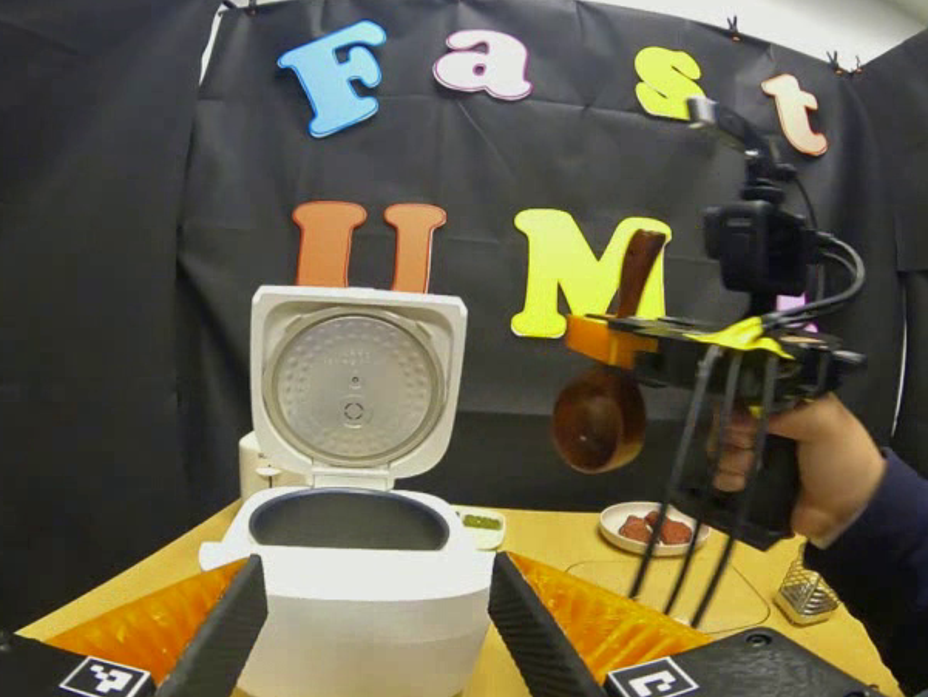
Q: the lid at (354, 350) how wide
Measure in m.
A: about 0.223m
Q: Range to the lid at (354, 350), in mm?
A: about 512mm
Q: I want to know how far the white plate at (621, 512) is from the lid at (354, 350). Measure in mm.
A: about 575mm
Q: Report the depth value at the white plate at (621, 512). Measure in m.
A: about 0.736m
